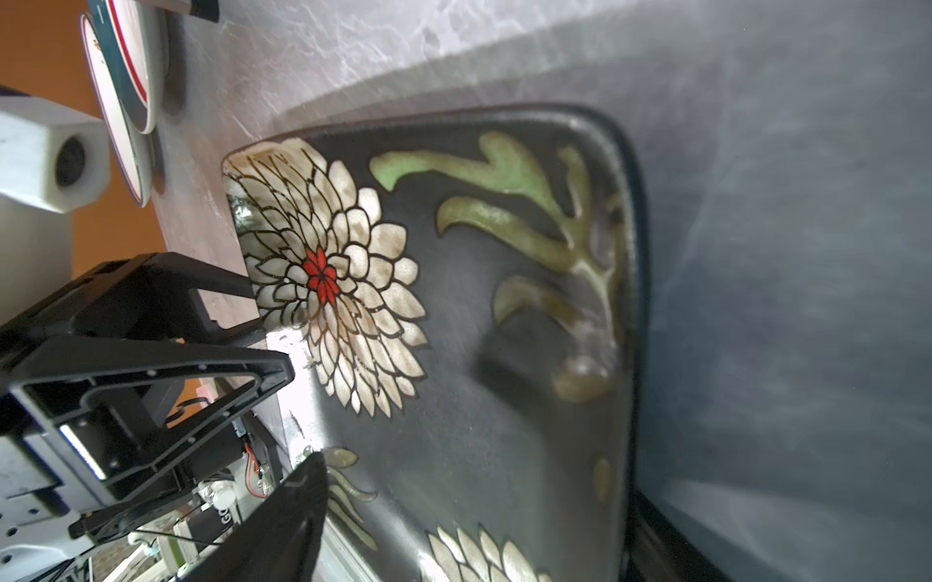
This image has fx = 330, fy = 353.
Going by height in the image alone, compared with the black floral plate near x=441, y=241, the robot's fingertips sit lower.
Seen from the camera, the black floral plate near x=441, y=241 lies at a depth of 10.2 cm.
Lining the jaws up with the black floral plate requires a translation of 0.3 cm to the left and 5.2 cm up.
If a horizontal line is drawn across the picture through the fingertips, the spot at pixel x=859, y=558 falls below it.
